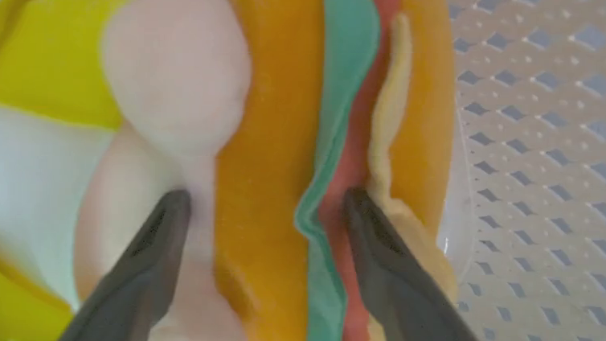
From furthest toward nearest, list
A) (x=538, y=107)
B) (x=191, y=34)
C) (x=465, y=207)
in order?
(x=465, y=207), (x=538, y=107), (x=191, y=34)

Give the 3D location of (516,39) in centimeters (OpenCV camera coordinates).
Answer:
(6.0, -3.7, 11.4)

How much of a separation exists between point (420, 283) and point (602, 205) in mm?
74

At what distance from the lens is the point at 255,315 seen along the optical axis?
10.8 centimetres

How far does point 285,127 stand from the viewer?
98 mm

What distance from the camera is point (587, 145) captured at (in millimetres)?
111

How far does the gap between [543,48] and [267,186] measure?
82 millimetres

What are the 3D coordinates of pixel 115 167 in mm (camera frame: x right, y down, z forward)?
(-48, -1, 98)

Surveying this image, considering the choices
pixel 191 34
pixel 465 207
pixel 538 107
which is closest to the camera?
pixel 191 34

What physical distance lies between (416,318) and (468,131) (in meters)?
0.107

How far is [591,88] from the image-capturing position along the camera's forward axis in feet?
0.333

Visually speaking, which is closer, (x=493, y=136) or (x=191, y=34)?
(x=191, y=34)

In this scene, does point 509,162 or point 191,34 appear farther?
point 509,162

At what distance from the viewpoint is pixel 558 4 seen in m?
0.097

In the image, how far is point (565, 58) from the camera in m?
0.103

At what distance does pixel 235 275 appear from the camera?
0.350ft

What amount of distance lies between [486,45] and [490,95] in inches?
0.74

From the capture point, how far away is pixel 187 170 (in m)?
0.101

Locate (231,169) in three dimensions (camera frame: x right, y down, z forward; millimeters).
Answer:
(-19, 0, 102)

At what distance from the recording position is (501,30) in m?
0.117
